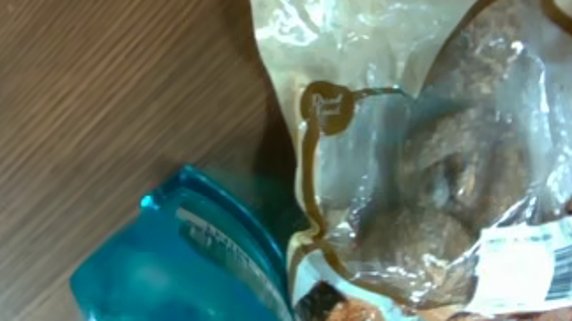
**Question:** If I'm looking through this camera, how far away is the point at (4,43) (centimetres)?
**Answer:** Approx. 23.7 cm.

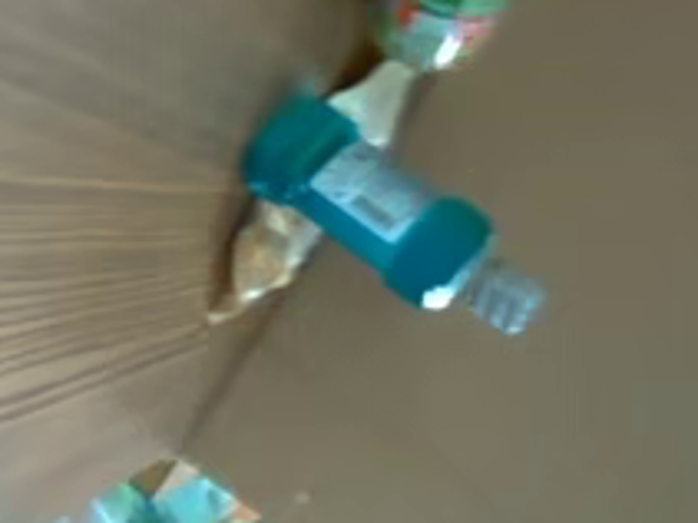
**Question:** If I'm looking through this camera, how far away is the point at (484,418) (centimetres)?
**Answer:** Approx. 84.7 cm.

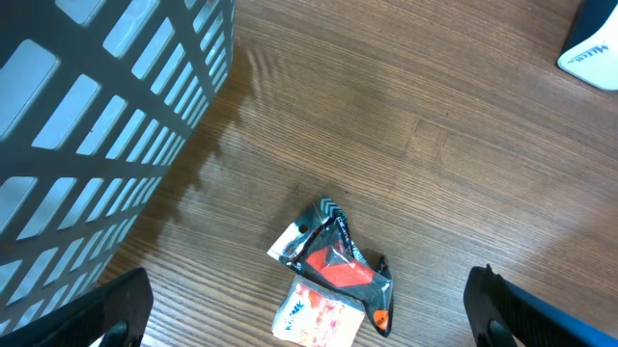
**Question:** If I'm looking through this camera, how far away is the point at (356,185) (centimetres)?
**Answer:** Approx. 32.7 cm.

